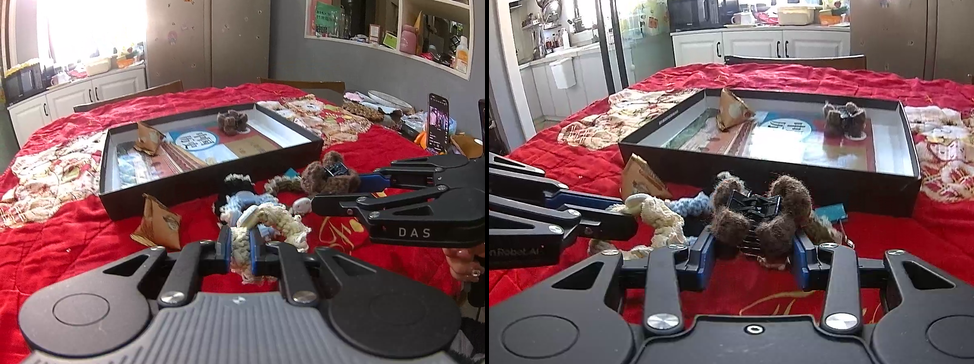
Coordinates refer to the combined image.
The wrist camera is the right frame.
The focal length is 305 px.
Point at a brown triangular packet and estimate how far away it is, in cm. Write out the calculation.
Location: (733, 109)
Edge pixels: (717, 121), (741, 99)
Span in the image = sqrt((741 - 717)^2 + (121 - 99)^2) = 33 px
Real span ≈ 4.7 cm
Depth = focal length * real span / span in the image = 305 * 4.7 / 33 = 43.4 cm
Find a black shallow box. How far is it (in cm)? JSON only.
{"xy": [836, 188], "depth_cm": 25.8}
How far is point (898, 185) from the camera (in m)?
0.235
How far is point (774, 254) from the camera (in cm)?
12.5
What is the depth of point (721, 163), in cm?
28.9
